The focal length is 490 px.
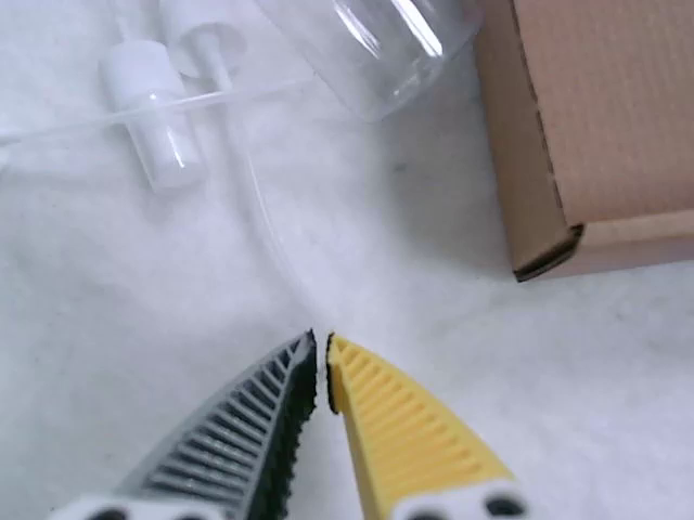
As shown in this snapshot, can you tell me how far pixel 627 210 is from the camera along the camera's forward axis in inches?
5.78

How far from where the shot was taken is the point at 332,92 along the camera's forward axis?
17.1cm

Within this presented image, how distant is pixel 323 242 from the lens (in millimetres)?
167

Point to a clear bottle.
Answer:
(380, 44)

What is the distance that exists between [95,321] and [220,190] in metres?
0.061

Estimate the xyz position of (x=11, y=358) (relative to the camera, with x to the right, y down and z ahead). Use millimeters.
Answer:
(-108, 31, 157)

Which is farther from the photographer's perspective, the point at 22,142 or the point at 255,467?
the point at 22,142

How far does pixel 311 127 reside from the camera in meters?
0.173

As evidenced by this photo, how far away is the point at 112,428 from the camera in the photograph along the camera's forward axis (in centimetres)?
15.9

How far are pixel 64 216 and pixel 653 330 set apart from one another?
20.2cm

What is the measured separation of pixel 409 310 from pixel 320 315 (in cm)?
3.0

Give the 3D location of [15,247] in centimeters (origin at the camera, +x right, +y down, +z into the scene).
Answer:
(-11.2, -0.5, 16.6)

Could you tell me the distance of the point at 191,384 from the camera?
0.522 feet

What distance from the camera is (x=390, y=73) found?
0.552 feet

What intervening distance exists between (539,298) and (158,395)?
0.129 metres

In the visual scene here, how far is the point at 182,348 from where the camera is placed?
0.529 feet

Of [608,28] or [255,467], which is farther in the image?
[608,28]
